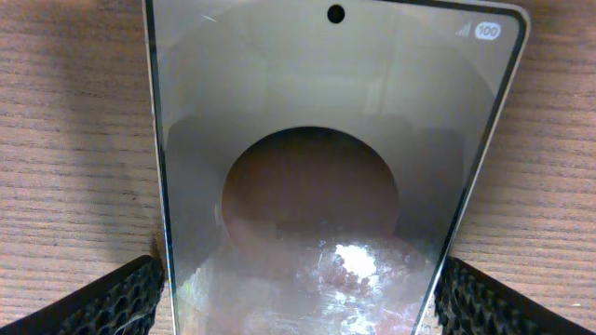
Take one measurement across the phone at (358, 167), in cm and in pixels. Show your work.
Physical size ~ 7.9 cm
Endpoints: (159, 167), (479, 167)
Apparent size = 479 - 159 = 320 px
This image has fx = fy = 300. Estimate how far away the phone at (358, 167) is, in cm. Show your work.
Distance from the camera = focal length * physical size / apparent size = 300 * 7.9 / 320 = 7.4 cm
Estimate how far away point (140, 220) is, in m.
0.089
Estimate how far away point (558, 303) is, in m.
0.103
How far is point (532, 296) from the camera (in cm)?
10.2
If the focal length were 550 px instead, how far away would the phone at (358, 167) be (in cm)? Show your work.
Distance from the camera = focal length * physical size / apparent size = 550 * 7.9 / 320 = 13.6 cm
